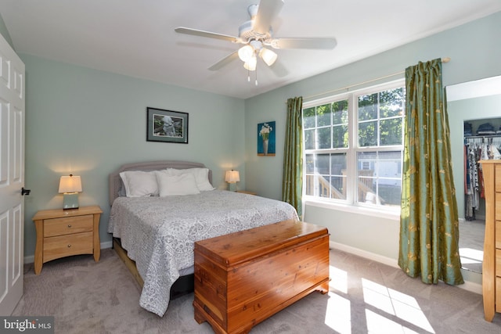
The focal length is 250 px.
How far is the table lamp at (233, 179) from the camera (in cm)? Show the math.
Opposite edges: (235, 169), (235, 191)
True size: about 39.8 cm
Size in pixels = 191 - 169 = 22 px
Distance = focal length * true size / size in pixels = 250 * 39.8 / 22 = 452.3 cm
